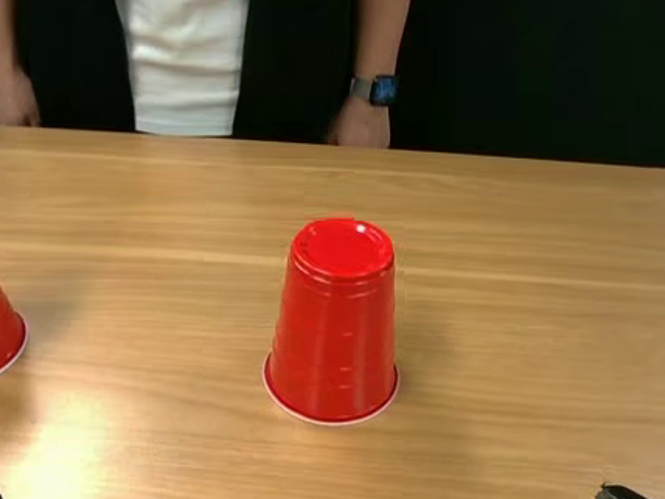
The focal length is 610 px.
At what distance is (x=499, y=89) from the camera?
0.997 m

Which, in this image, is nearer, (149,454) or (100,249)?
(149,454)

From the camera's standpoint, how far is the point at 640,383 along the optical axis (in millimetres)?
454

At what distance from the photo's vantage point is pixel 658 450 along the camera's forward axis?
15.93 inches

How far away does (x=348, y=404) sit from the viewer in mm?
396

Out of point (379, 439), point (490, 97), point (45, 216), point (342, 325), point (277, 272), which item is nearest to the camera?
point (342, 325)

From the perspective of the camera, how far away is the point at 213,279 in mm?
517

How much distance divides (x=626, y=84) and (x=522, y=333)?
68.5 centimetres

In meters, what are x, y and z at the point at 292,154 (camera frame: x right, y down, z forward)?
(-0.047, -0.109, 0.711)

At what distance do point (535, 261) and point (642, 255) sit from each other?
0.109 m

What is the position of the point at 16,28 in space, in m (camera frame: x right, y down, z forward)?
(-0.382, -0.267, 0.724)

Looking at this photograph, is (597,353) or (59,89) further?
(59,89)

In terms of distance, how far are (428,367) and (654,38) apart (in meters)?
0.772

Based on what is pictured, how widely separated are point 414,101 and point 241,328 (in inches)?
25.39

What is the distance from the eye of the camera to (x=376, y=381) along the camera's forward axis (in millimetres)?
399

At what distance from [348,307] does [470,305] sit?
0.612ft

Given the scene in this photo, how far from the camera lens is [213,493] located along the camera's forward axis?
0.351 m

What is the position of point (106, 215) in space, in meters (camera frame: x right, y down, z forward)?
(-0.223, -0.034, 0.586)

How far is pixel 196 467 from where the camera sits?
36.5 centimetres

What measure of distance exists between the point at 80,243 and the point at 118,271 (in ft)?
0.202

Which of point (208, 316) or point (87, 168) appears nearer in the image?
point (208, 316)

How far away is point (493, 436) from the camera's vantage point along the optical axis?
0.403 meters

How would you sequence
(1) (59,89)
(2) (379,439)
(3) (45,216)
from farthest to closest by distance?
(1) (59,89), (3) (45,216), (2) (379,439)
